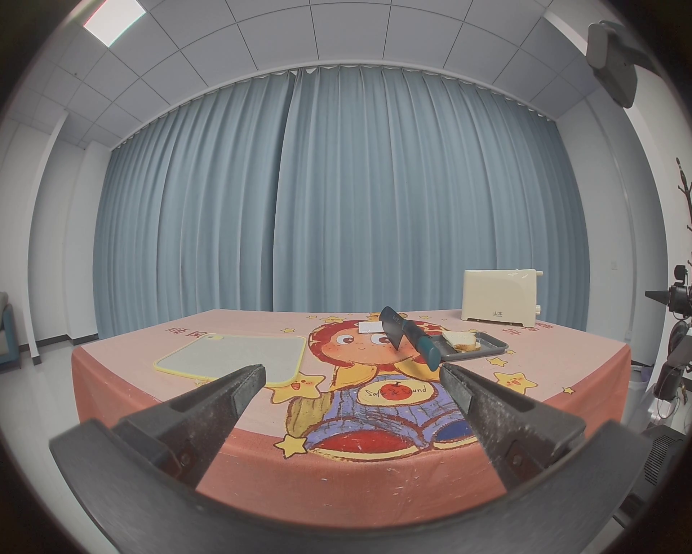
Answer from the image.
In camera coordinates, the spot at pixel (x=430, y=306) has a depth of 46.2 in.
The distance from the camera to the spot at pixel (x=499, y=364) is 9.4 in.
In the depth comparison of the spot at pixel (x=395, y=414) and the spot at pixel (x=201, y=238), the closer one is the spot at pixel (x=395, y=414).
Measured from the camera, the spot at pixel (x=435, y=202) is 46.3 in away.
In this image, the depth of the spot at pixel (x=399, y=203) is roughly 46.2 in.
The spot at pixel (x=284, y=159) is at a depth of 45.7 in.
